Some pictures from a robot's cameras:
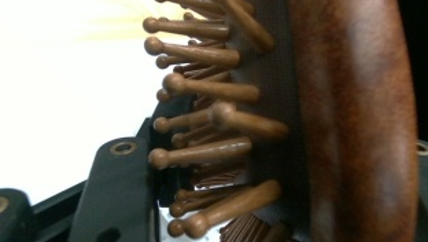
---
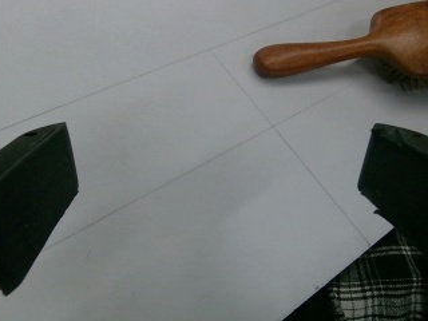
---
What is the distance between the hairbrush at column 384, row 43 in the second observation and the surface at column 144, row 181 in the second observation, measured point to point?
Looks like 22.2 centimeters.

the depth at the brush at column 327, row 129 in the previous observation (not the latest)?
It's roughly 5.1 centimeters from the lens.

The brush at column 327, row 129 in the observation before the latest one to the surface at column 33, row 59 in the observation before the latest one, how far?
It comes to 25.4 centimeters.

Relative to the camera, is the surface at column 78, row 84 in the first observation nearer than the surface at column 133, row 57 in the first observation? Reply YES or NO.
YES

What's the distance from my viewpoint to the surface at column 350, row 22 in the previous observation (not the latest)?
The depth is 4.8 centimeters.

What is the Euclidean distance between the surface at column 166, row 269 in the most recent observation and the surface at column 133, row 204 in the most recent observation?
Close to 4.6 centimeters.

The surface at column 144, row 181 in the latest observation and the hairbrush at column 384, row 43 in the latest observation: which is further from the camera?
The hairbrush at column 384, row 43 in the latest observation lies farther out.

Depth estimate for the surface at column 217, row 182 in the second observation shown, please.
Somewhere near 20.0 centimeters.

